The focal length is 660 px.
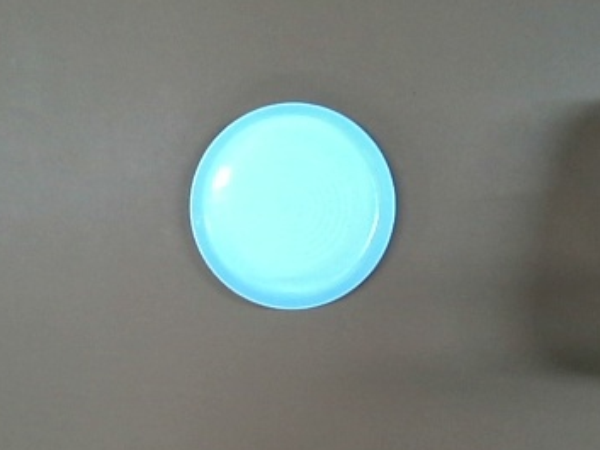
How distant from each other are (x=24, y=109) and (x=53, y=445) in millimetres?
328

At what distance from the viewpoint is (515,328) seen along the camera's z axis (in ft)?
2.074

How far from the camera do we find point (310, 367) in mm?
628

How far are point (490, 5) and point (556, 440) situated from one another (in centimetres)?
41.2

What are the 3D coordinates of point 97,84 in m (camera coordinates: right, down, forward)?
(-0.188, -0.129, 0.616)

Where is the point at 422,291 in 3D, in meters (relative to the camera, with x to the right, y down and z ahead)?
(0.115, 0.064, 0.629)

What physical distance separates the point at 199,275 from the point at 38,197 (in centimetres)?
17.0

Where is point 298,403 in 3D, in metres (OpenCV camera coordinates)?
(-0.002, 0.174, 0.629)

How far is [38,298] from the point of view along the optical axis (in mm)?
619

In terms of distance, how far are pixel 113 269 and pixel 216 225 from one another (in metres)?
0.110

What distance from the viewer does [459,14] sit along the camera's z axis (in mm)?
623

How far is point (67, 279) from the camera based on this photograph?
2.034 feet

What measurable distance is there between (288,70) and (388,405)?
1.080ft

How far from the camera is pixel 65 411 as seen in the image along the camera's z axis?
2.044 ft

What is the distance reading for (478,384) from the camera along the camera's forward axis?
63.3 cm

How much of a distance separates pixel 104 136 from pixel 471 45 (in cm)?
34.5

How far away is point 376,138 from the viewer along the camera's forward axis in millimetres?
624

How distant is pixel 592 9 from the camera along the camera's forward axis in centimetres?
62.6
